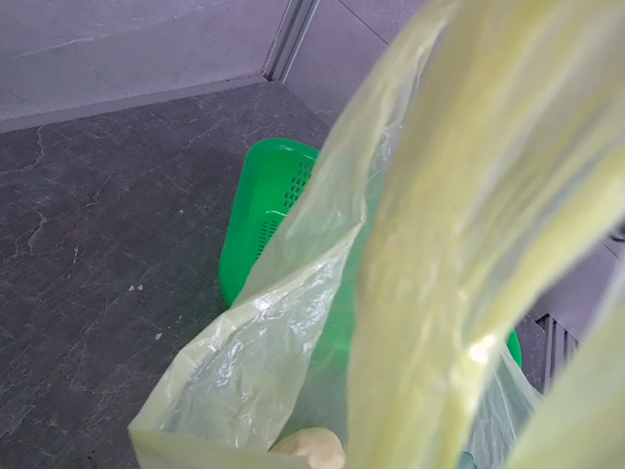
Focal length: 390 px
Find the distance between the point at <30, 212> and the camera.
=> The point at <30, 212> sits about 42.4 cm away.
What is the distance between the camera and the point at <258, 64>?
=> Maybe 77.6 cm.
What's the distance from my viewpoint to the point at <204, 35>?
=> 62.0 cm or so.
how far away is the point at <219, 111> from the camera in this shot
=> Roughly 65.1 cm.
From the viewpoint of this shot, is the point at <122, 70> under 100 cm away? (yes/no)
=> yes
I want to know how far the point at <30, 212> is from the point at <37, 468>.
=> Somewhere around 21.7 cm.
